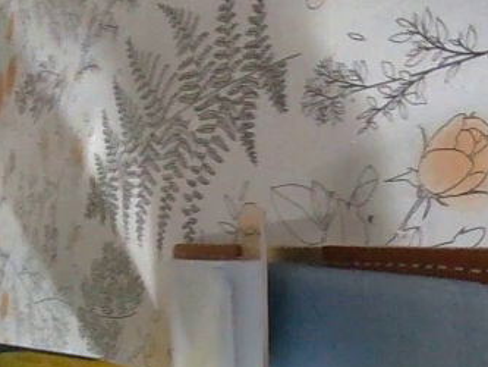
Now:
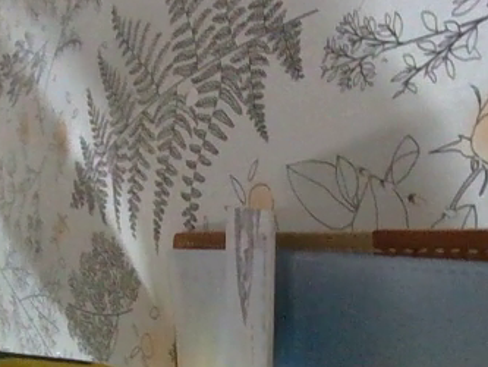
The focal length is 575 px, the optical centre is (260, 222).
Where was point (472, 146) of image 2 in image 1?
[418, 177]
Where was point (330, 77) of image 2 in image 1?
[308, 112]
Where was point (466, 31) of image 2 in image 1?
[416, 80]
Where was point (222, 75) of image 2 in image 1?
[219, 105]
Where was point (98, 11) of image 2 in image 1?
[115, 40]
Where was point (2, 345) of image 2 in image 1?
[17, 343]
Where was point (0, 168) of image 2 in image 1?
[21, 179]
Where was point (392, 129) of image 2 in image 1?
[356, 160]
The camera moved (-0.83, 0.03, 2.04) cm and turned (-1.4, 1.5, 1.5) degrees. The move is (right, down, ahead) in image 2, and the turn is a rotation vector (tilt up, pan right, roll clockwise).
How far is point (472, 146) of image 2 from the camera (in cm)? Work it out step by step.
Match in image 1: (418, 177)
Lens distortion: small
With the camera's turn undone = (418, 177) rotated by (1.4, -1.5, -1.5) degrees = (401, 159)
Shift in x = 401 - 472 = -71 px
Pixels from centre = 401 - 260 = 141 px
Depth = (focal length · move right - pixels from centre · move ahead) / shift = (575 · (-0.83) - 141 · 2.04) / (-71) = (-477.25 - 287.64) / (-71) = -764.89 / (-71) = 10.8 cm
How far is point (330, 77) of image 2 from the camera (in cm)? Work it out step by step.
Match in image 1: (308, 112)
Lens distortion: small
With the camera's turn undone = (308, 112) rotated by (1.4, -1.5, -1.5) degrees = (290, 97)
Shift in x = 290 - 330 = -40 px
Pixels from centre = 290 - 260 = 30 px
Depth = (focal length · move right - pixels from centre · move ahead) / shift = (575 · (-0.83) - 30 · 2.04) / (-40) = (-477.25 - 61.2) / (-40) = -538.45 / (-40) = 13.5 cm
